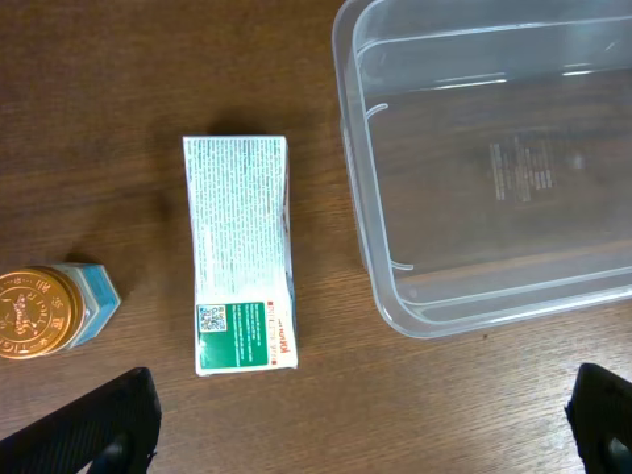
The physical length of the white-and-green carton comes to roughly 0.117 meters.
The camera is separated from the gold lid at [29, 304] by 0.179 meters.
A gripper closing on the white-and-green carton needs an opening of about 0.047 meters.
